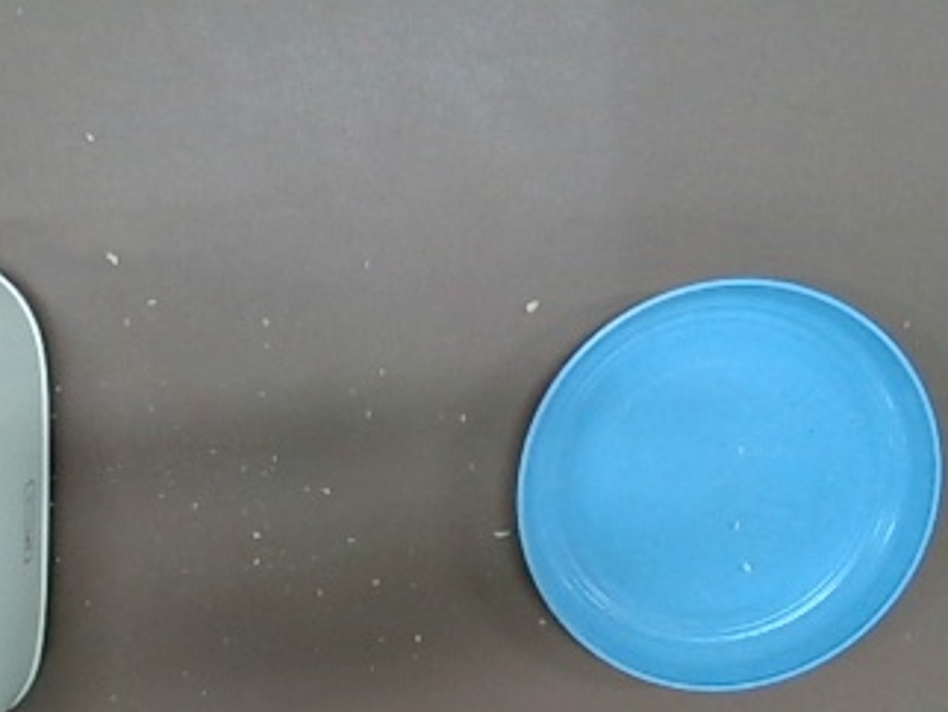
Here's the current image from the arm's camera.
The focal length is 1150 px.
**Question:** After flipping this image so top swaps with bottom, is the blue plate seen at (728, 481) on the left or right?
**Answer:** right

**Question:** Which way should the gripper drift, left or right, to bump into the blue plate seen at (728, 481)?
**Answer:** right

